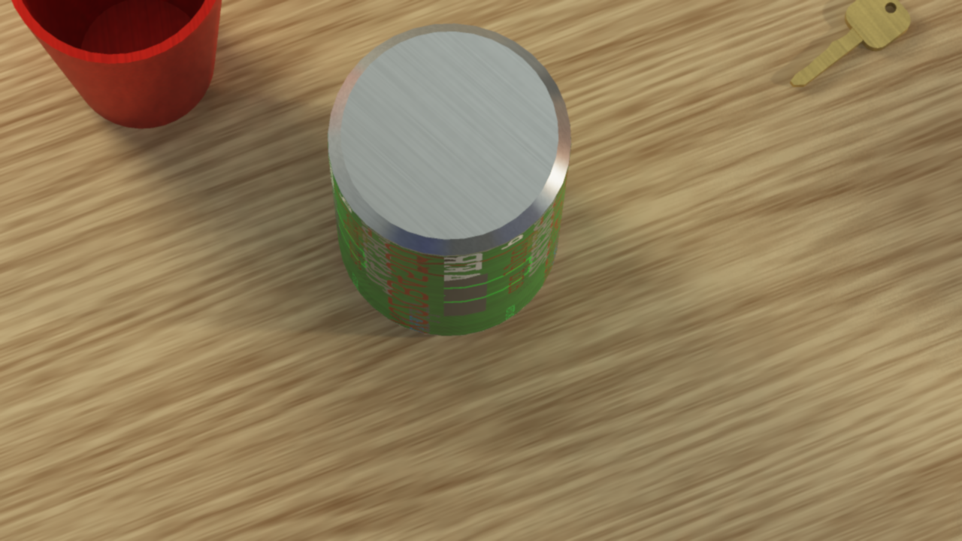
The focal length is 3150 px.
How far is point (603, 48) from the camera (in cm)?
107.8
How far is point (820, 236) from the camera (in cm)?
106.1
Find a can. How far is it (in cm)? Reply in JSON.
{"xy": [449, 177], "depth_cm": 95.0}
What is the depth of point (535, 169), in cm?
95.1
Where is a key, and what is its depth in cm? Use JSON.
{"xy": [863, 30], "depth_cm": 107.7}
